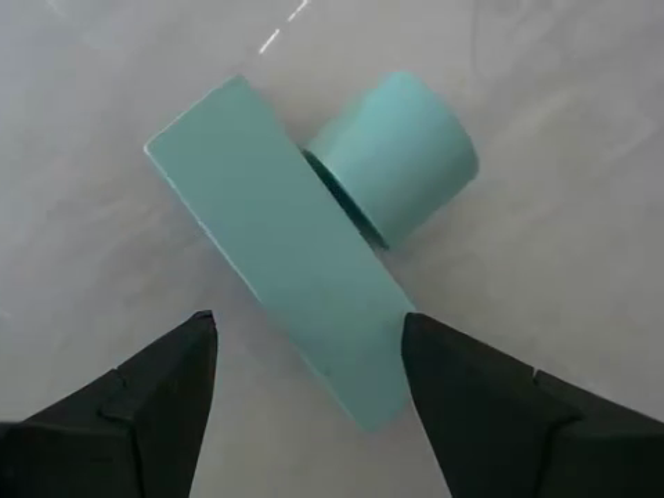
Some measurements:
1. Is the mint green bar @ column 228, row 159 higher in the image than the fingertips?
Yes.
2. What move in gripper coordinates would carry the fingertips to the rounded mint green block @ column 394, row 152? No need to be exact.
Move 0.02 m right, 0.04 m up and 0.01 m forward.
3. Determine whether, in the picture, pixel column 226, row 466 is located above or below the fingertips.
Pixel column 226, row 466 appears below the fingertips in the picture.
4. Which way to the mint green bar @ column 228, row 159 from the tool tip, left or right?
Pretty sure it's left.
